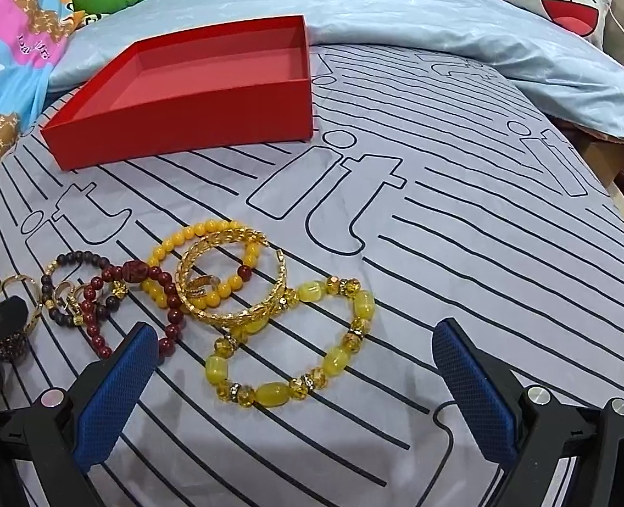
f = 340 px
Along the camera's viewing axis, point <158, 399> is 0.136 meters out.
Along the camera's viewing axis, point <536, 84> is 0.387 meters out.
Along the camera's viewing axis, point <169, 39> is 0.361 meters out.
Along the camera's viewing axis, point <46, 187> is 0.239 meters out.
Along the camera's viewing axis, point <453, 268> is 0.174 meters out.
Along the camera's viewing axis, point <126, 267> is 0.167 meters out.
